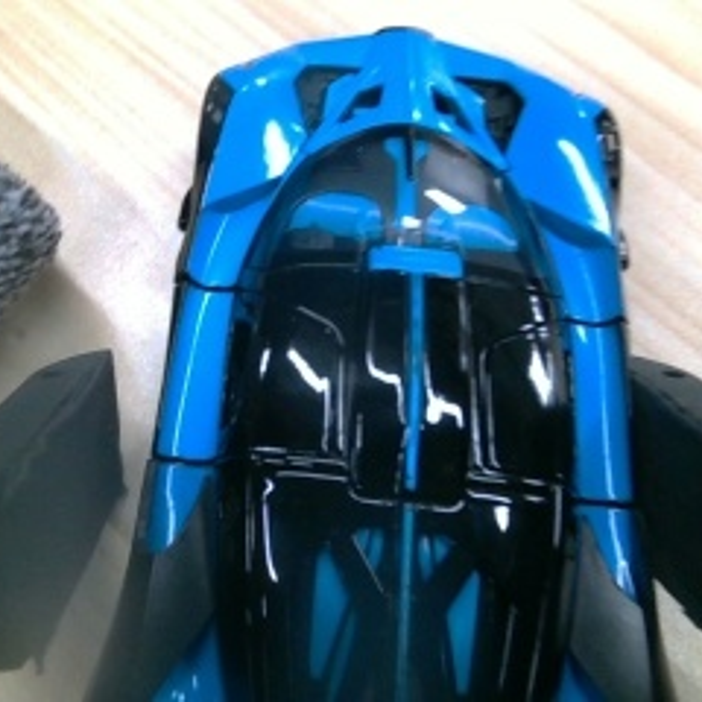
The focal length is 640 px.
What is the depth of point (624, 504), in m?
0.070
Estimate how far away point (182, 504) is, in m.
0.070
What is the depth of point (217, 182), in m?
0.098
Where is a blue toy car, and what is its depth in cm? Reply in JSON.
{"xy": [387, 554], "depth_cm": 6.3}
